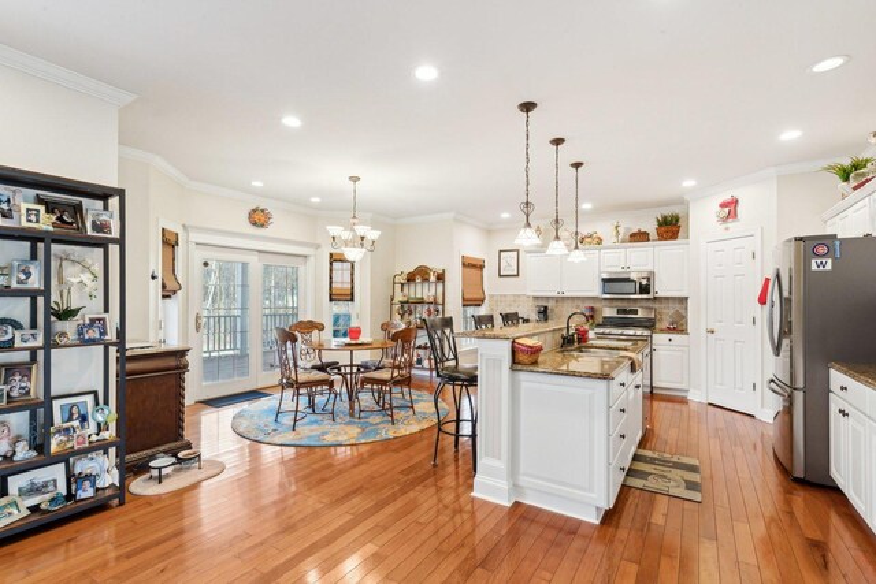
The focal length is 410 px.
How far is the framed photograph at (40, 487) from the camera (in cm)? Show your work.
Opposite edges: (7, 494), (66, 478)
Physical span ≈ 36.2 cm
Apparent span = √((66 - 7)² + (494 - 478)²) = 61 px
Depth = focal length × physical span / apparent span = 410 × 36.2 / 61 = 243.3 cm
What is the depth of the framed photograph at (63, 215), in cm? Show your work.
Opposite edges: (36, 200), (84, 208)
Physical span ≈ 29.2 cm
Apparent span = √((84 - 36)² + (208 - 200)²) = 49 px
Depth = focal length × physical span / apparent span = 410 × 29.2 / 49 = 244.3 cm
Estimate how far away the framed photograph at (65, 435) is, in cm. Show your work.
Opposite edges: (65, 422), (65, 450)
Physical span ≈ 16.4 cm
Apparent span = 450 - 422 = 28 px
Depth = focal length × physical span / apparent span = 410 × 16.4 / 28 = 240.1 cm
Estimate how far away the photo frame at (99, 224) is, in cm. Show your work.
Opposite edges: (86, 222), (115, 222)
Physical span ≈ 18.1 cm
Apparent span = 115 - 86 = 29 px
Depth = focal length × physical span / apparent span = 410 × 18.1 / 29 = 255.9 cm
